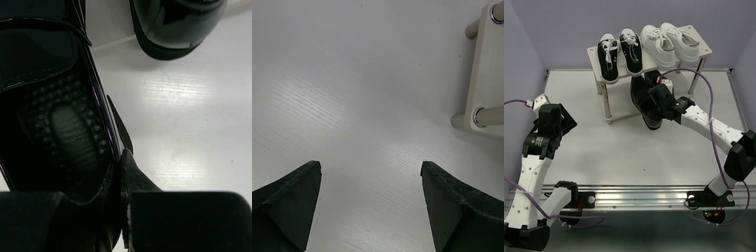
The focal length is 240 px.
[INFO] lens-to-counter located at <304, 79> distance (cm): 35.8
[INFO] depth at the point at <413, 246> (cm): 38.6
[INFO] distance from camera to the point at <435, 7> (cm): 41.9
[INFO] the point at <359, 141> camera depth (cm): 37.4
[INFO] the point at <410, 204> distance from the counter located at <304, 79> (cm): 25.3
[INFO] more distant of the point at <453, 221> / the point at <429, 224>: point at <429, 224>
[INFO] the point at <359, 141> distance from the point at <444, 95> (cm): 16.5
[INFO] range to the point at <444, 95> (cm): 41.5
